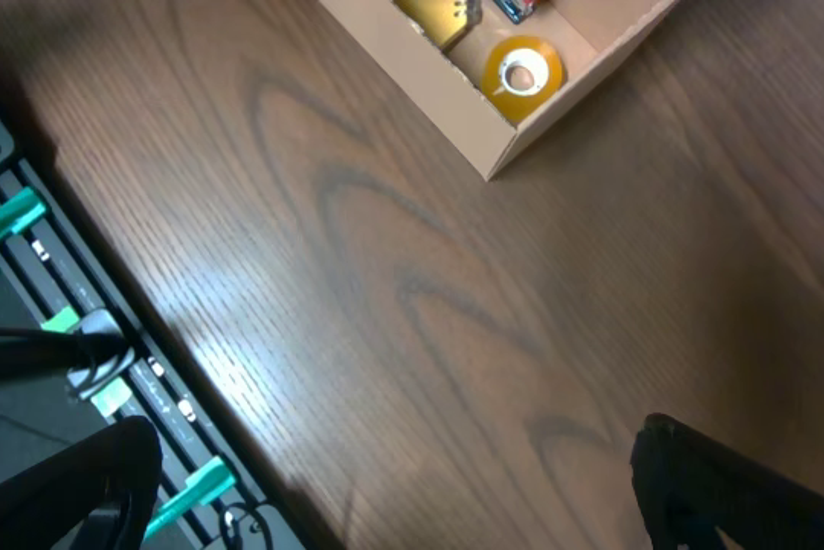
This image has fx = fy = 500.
[request] Relative to the gripper, is the box at (595, 29) on the left? Return JSON.
[reply] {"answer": false}
[request] Move the jaws to point at the tape roll at (524, 75): how far each way? Report lengths in centimetres. Roughly is fine. Return JSON. Count right and down as positive.
[reply] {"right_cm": 10, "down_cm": -5}
[request] Up or down relative to the camera picture to get the arm pointing at the box at (595, 29)? Return JSON.
[reply] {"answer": "up"}
